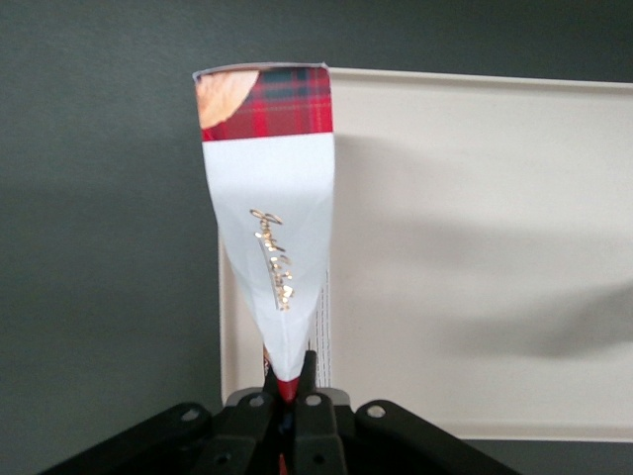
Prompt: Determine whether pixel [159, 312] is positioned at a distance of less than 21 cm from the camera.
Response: No

